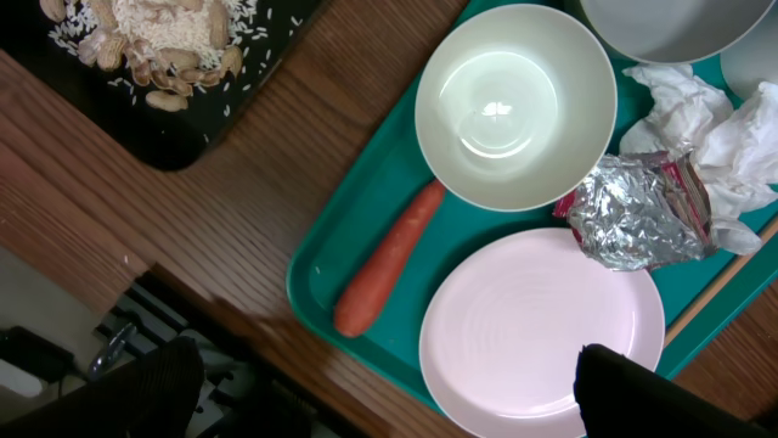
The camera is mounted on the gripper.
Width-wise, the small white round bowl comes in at 0.119 m.
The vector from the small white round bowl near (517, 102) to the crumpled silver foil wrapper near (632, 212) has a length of 0.104 m.
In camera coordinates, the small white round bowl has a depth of 0.273 m.
